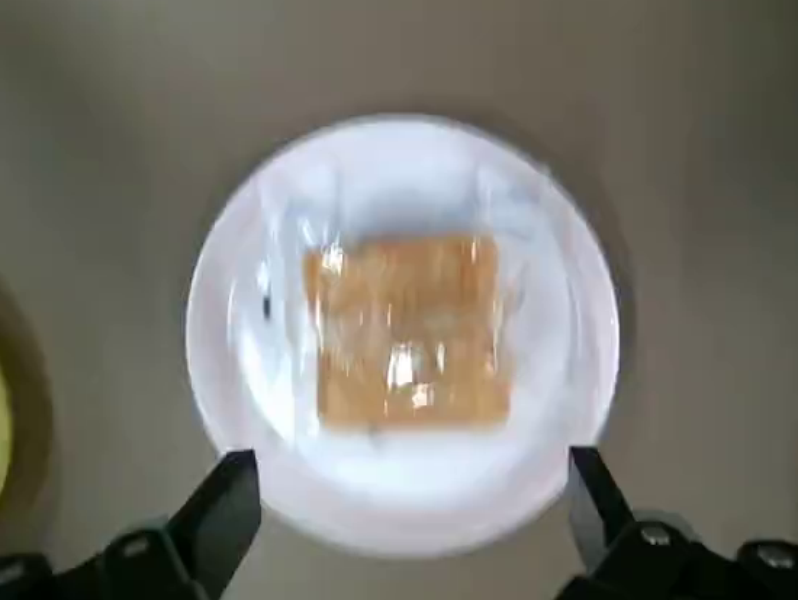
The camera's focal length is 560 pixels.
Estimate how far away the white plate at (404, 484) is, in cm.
24.4
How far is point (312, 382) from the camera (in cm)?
25.6
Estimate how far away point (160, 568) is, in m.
0.096
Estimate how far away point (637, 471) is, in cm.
25.3
